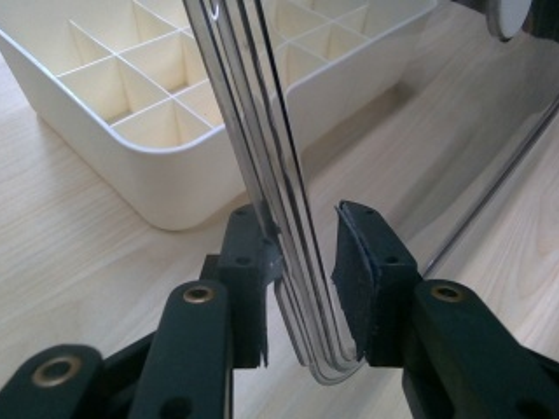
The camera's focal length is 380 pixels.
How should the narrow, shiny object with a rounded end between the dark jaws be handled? It should be gripped gently and steadily so that it does not slip or become bent.
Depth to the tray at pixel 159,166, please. 17.8 centimetres
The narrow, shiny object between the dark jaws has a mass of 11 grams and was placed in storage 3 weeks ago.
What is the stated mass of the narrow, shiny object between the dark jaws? The stated mass of the object is 11 grams.
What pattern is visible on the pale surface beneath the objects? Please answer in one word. Woodgrain
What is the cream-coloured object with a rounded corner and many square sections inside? A compartmented tray
